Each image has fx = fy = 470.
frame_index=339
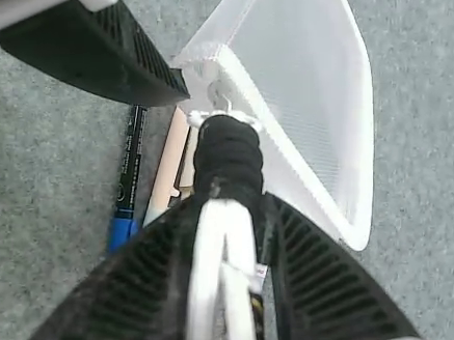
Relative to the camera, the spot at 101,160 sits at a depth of thirty centimetres.
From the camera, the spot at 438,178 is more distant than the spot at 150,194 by eight centimetres.
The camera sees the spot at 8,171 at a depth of twenty-eight centimetres.
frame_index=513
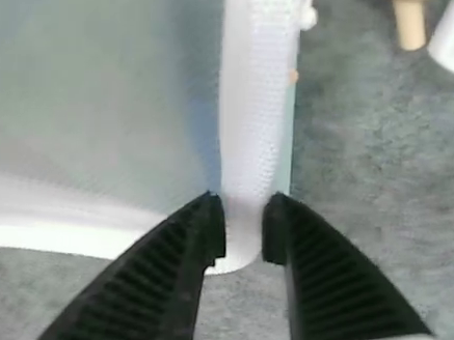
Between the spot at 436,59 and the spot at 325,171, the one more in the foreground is the spot at 436,59.
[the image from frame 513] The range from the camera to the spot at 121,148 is fourteen centimetres.
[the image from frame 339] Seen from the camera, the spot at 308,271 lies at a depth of ten centimetres.
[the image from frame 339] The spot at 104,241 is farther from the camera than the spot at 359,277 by twenty centimetres.
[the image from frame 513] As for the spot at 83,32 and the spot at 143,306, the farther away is the spot at 83,32.
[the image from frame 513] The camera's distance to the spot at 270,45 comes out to ten centimetres.
